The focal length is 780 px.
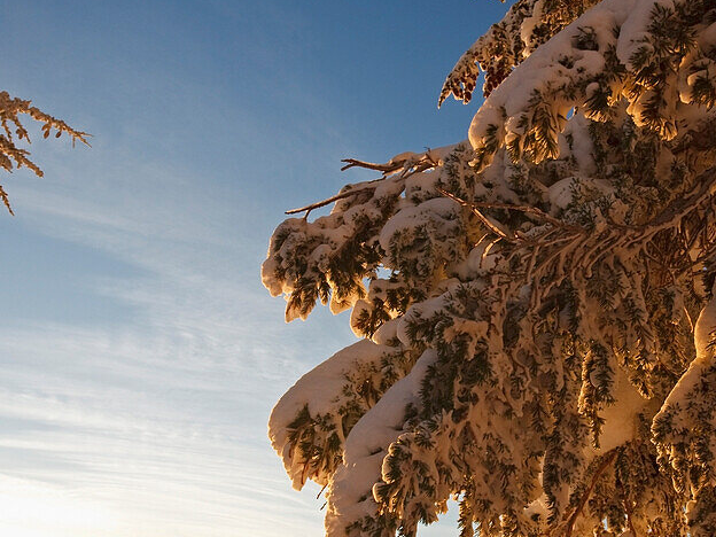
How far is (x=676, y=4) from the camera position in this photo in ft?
9.57

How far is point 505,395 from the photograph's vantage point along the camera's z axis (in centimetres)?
329

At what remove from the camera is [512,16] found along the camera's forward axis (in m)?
7.09

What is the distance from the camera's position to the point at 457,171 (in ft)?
15.4

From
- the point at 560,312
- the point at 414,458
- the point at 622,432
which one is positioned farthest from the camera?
the point at 622,432

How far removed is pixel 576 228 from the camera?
11.4 feet

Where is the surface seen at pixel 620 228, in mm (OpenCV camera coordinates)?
(1213, -185, 3512)

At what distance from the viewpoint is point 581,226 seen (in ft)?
11.8

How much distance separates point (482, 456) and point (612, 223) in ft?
4.06

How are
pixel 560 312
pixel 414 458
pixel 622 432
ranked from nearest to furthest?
pixel 414 458 < pixel 560 312 < pixel 622 432

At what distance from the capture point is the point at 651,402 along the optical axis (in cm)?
467

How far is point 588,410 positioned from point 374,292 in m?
1.55

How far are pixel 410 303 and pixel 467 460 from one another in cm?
145

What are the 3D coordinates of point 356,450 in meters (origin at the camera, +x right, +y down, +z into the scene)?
(0.00, 0.73, 3.10)

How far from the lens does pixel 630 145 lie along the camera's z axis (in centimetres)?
439

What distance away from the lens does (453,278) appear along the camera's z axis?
4.47 m

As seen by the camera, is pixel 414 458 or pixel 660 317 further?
pixel 660 317

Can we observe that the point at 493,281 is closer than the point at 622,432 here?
Yes

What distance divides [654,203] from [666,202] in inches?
6.0

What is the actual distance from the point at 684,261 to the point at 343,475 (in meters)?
2.07

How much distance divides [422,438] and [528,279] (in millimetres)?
922

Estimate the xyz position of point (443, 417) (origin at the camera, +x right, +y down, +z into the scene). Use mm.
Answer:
(344, 596, 3079)
